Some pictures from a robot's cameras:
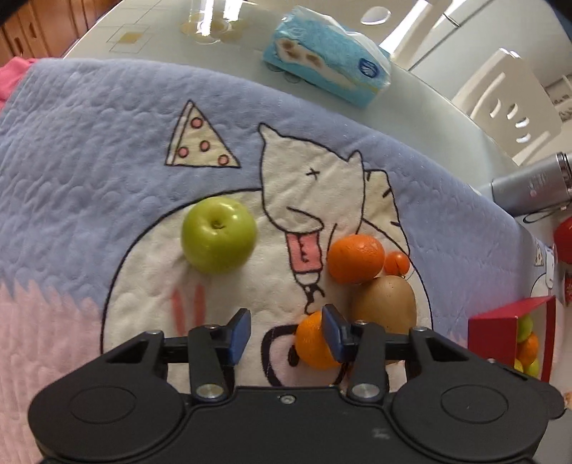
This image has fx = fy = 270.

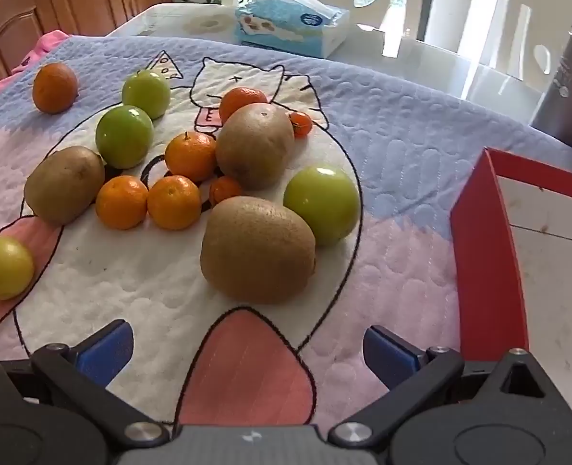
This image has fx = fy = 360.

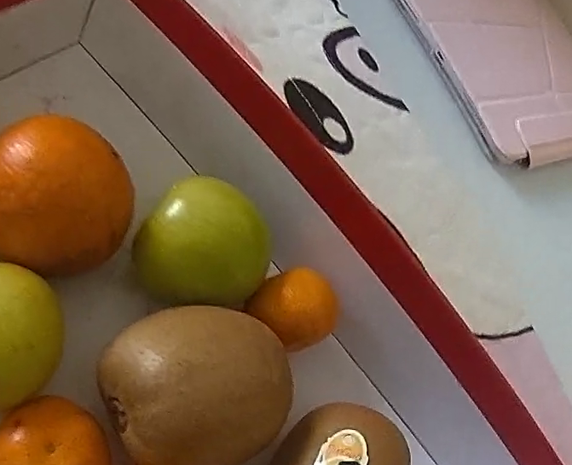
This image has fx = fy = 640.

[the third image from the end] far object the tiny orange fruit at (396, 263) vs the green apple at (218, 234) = the tiny orange fruit
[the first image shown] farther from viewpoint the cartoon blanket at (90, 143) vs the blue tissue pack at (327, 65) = the blue tissue pack
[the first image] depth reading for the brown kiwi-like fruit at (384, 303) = 16 cm
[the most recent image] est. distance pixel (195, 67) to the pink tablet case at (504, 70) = 32 cm
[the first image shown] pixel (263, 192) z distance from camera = 19 cm
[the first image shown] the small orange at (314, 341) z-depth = 16 cm
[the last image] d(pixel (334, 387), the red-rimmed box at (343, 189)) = 9 cm
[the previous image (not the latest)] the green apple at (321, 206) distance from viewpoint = 21 cm
